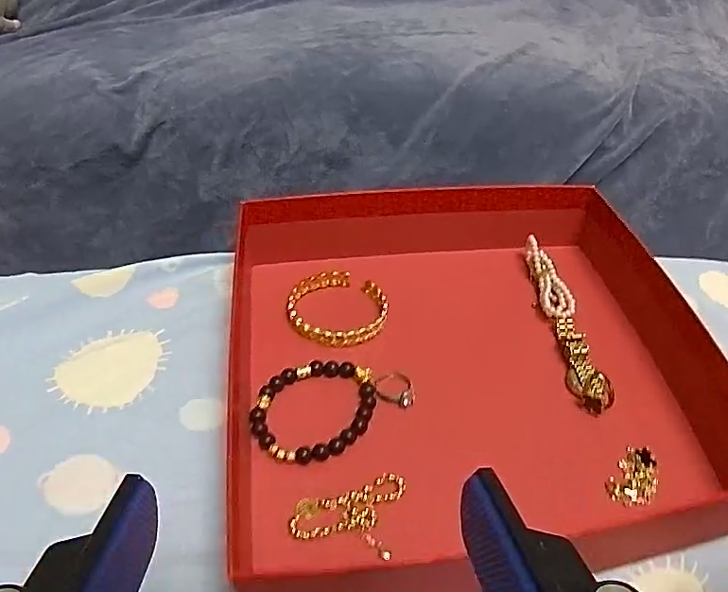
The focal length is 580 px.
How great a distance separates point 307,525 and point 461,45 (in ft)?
2.40

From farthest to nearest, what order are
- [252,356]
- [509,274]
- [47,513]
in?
[509,274] > [252,356] > [47,513]

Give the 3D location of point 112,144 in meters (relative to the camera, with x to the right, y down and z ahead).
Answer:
(-0.339, -0.213, 0.732)

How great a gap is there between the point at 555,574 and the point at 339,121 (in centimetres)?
71.9

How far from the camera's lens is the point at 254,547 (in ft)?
0.75

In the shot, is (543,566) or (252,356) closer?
(543,566)

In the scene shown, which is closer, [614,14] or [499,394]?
[499,394]

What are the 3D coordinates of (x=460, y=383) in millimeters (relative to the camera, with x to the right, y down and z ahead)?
(52, 46, 306)

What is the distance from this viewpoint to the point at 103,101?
71.9cm

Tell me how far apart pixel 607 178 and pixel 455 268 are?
52.7cm

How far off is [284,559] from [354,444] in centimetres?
6.9

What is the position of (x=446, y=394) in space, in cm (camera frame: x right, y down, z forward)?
(4.3, 5.1, 30.1)

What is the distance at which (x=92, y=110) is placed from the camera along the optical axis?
0.72 metres

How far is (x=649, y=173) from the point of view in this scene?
2.590 feet

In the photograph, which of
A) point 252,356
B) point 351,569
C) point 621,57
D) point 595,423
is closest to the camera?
point 351,569

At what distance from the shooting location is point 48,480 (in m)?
0.24

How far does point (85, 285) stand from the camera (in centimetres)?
35.0

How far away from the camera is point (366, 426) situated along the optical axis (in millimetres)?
278

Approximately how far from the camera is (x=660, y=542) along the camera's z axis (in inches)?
8.26

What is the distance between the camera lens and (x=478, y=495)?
107mm

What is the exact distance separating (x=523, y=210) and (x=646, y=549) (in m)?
0.24

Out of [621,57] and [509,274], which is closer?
[509,274]

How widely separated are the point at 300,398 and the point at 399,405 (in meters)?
0.05
